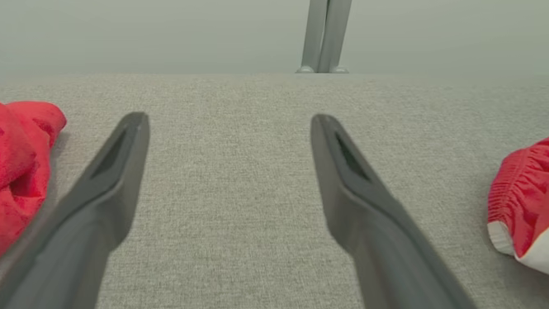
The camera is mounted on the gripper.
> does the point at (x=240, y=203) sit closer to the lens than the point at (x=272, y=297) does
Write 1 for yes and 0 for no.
0
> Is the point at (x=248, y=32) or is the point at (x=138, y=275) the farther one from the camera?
point at (x=248, y=32)
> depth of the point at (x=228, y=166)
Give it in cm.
31.2
